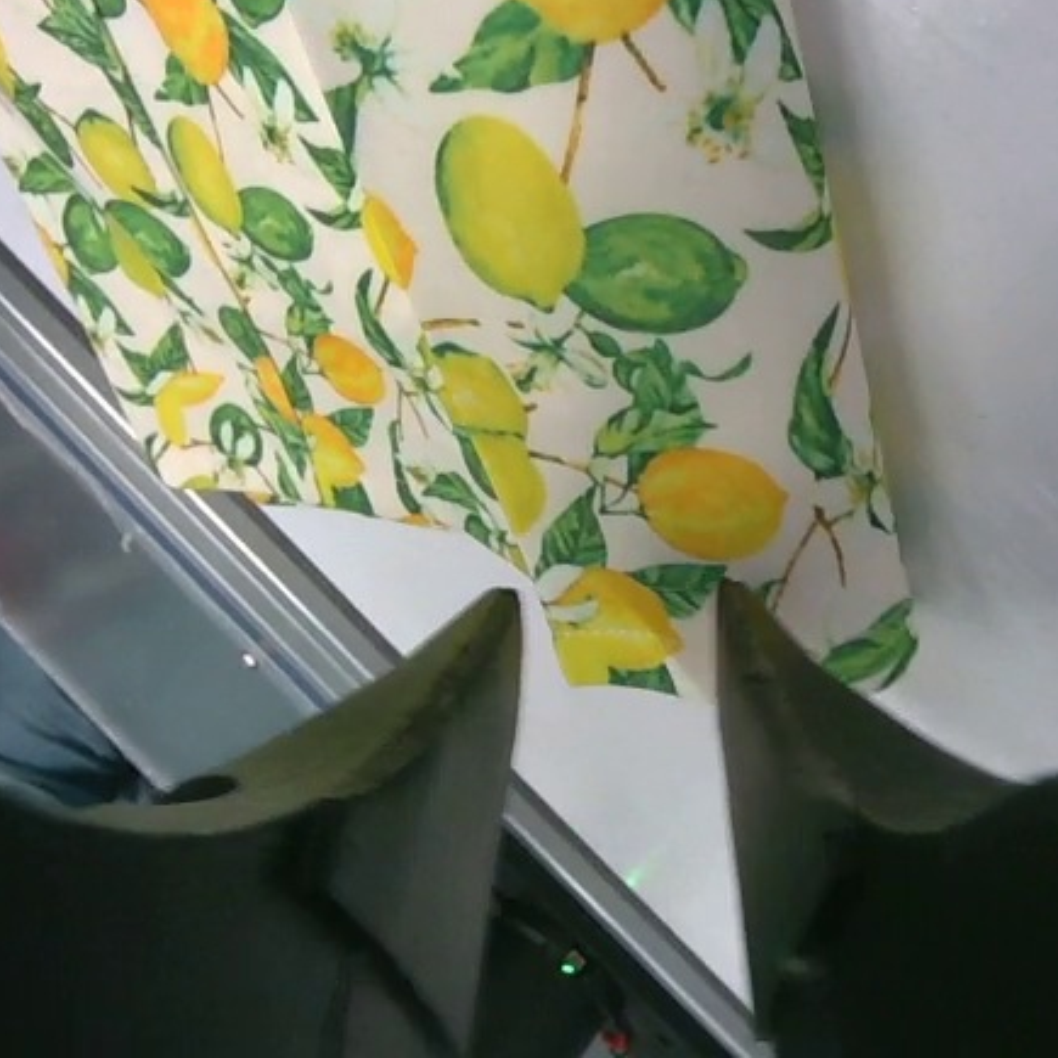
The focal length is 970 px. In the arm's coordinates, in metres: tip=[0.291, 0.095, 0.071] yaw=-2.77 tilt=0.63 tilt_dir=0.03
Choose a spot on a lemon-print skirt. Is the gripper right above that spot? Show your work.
Lemon-print skirt: at (429, 195)
Where the gripper would land: (658, 563)
Gap right in the image ≈ -0.033 m
Gap up in the image ≈ 0.057 m
Image right, in the arm's axes = (cos(yaw), sin(yaw)) = (cos(-2.77), sin(-2.77)) = (-0.932, -0.363)
Image up, in the arm's axes = (-sin(yaw), cos(yaw)) = (0.363, -0.932)
Move = gap right * image right + gap up * image up = -0.033 * (-0.932, -0.363) + 0.057 * (0.363, -0.932) = (0.051, -0.041) m
Goal = tip + move = (0.291, 0.095) + (0.051, -0.041) = (0.342, 0.054) m
Distance to move = sqrt(0.051^2 + (-0.041)^2) = 0.065 m
Lined up (within 0.02 m)? 0.065 >= 0.02, so no
